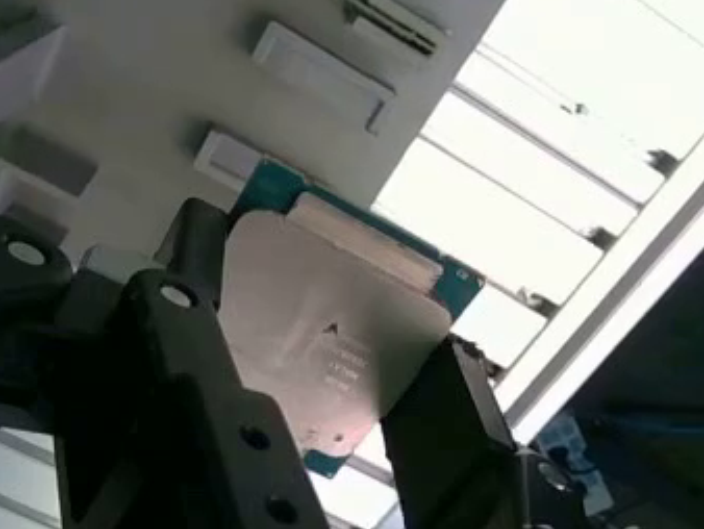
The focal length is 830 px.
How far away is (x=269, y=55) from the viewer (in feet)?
1.05

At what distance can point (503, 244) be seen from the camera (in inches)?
14.87

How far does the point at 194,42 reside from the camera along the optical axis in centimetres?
32.6

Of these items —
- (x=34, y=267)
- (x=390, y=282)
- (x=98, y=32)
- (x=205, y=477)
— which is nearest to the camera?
(x=205, y=477)

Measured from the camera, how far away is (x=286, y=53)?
1.053ft

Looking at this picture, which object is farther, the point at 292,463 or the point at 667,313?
the point at 667,313

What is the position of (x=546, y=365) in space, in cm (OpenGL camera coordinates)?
(9.3, -4.9, -40.4)

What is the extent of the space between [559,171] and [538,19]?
0.06 m

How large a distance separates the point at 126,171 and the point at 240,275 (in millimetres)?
223

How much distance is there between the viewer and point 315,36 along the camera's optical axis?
0.33m

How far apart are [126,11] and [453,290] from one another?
0.745 ft

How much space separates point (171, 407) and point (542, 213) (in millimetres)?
309

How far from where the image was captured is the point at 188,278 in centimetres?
11.3

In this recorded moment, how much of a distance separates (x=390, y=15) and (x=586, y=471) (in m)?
1.15

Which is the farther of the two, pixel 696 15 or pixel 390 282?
pixel 696 15

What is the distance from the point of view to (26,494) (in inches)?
16.23

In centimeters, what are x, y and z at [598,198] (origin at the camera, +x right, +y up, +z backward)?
(10.6, 2.7, -37.3)

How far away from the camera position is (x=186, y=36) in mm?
324

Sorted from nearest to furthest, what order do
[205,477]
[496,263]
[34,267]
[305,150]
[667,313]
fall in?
1. [205,477]
2. [34,267]
3. [305,150]
4. [496,263]
5. [667,313]

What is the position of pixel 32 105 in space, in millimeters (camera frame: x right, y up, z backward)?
(-129, 65, -329)

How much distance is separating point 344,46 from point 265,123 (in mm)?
43

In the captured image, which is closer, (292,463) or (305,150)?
(292,463)

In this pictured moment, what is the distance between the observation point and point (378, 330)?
0.473 feet
